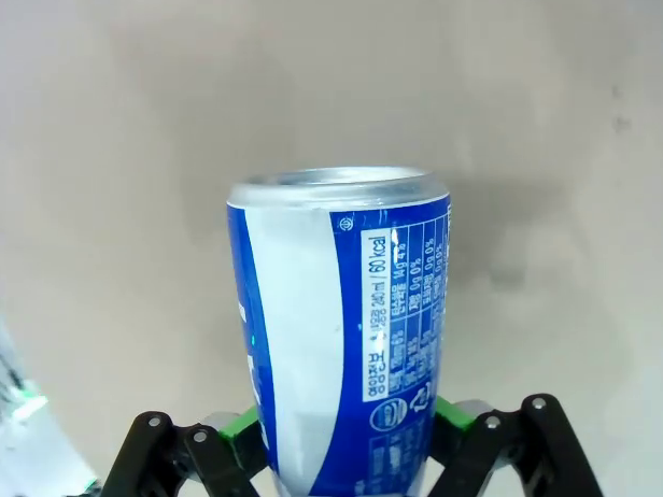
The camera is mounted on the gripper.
Question: how far is the point at x=151, y=113 from the point at x=624, y=161 in real life
Answer in centimeters. Leave out the unit.
Answer: 21.1

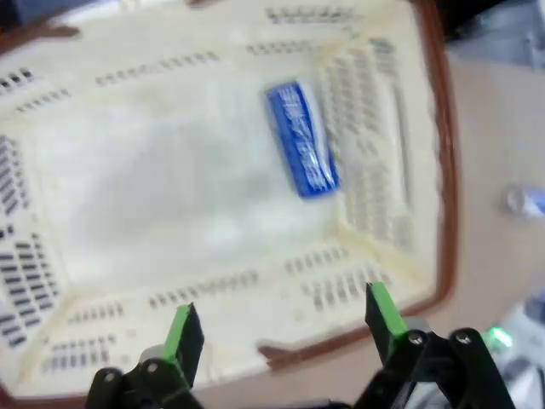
Question: how far is the point at x=354, y=52 from the point at x=322, y=106 in real life
Answer in centimeters. Leave out the unit.
Answer: 9.9

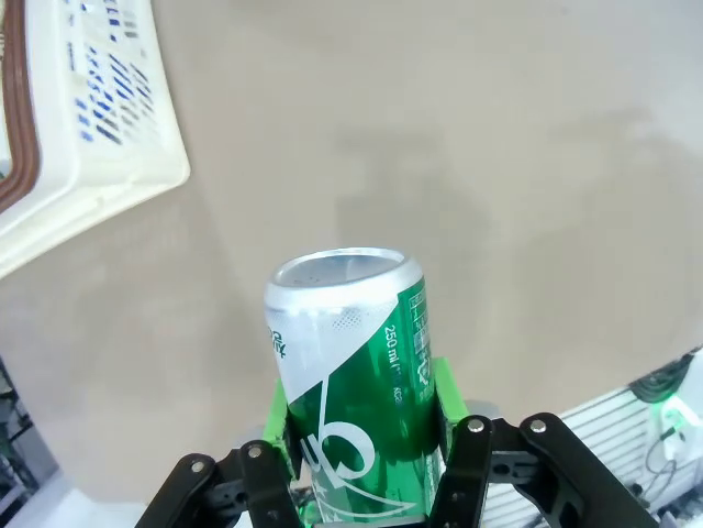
Question: how far is the point at x=694, y=325 from the point at x=26, y=153 in real life
Answer in centimeters. Leave out the unit.
Answer: 63.3

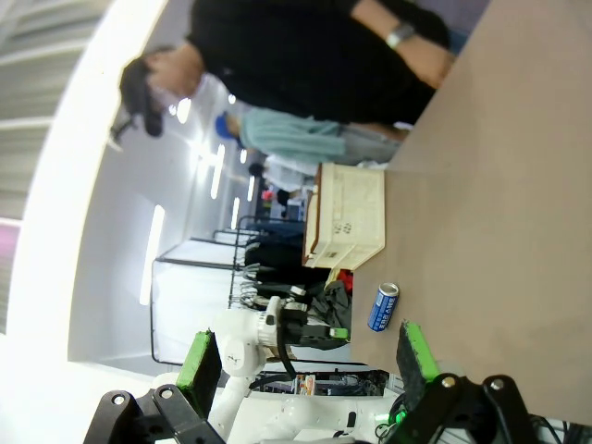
Question: how far is the point at x=12, y=105 from the point at x=76, y=176 in real life
Answer in centimeters. Leave out the unit.
Answer: 116.9

